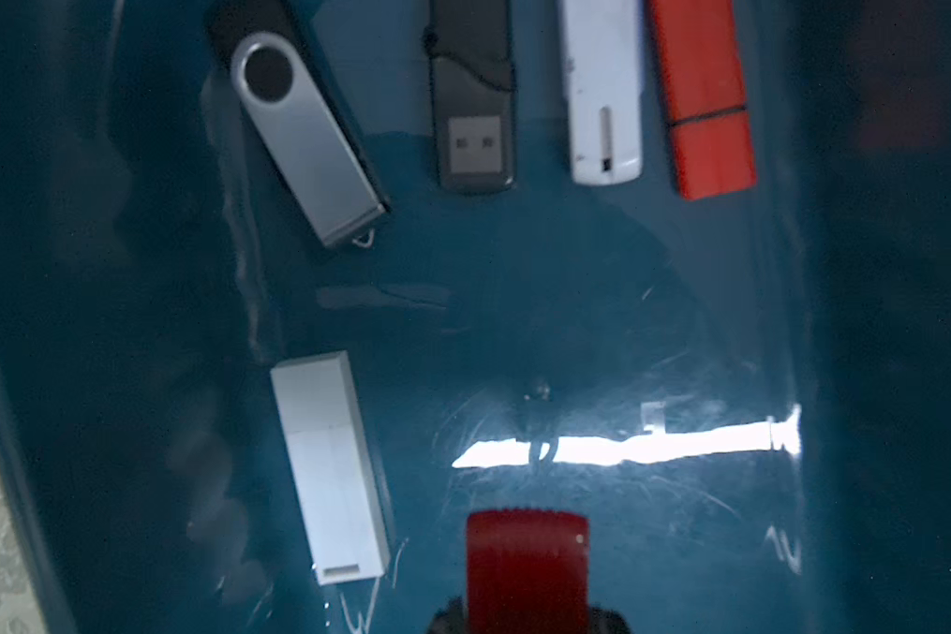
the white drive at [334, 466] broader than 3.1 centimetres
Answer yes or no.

No.

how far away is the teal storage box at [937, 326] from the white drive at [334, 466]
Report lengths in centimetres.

13.6

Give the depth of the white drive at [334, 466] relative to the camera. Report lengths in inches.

6.2

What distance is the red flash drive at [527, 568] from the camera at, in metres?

0.080

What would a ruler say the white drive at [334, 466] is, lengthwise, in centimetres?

5.6

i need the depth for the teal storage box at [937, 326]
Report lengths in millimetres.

111

